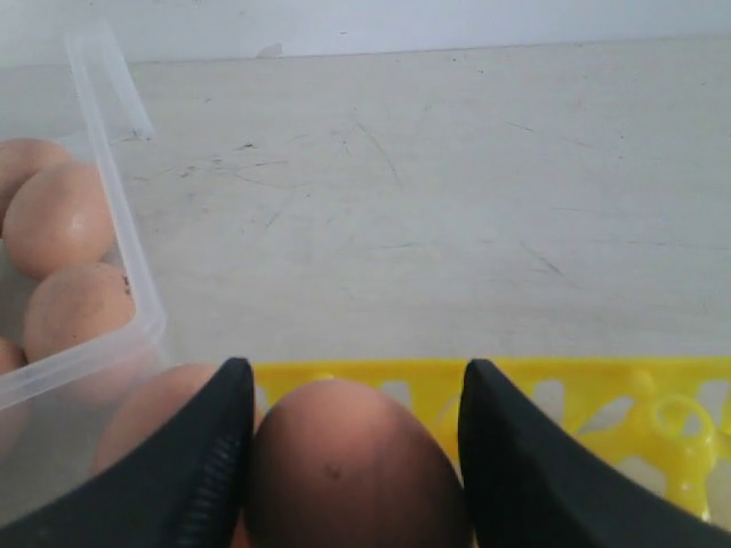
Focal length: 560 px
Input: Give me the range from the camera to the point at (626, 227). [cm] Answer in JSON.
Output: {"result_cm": 25.8}
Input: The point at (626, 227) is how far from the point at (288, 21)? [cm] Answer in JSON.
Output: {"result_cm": 27.4}
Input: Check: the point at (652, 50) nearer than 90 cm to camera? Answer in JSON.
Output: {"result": true}
